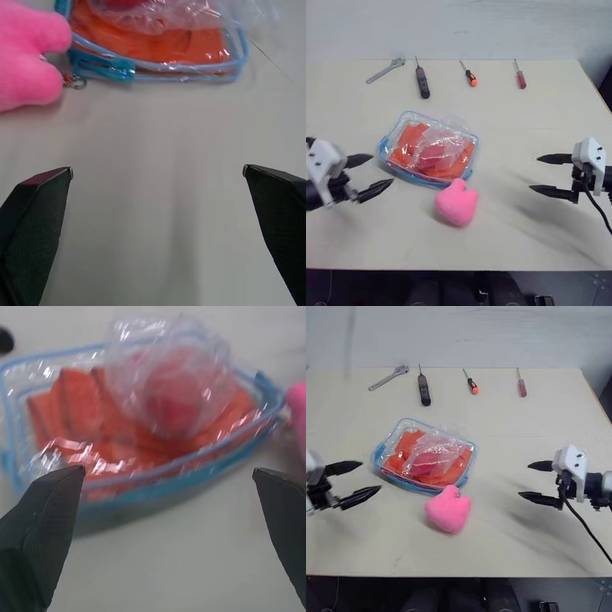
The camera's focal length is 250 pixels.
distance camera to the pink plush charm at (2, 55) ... 6.2 inches
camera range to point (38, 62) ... 6.6 inches
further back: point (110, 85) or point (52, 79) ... point (110, 85)
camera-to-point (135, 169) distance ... 7.2 inches
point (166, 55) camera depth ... 8.7 inches
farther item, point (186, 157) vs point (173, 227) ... point (186, 157)
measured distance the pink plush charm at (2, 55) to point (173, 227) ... 6.1 inches
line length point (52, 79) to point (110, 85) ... 2.6 inches
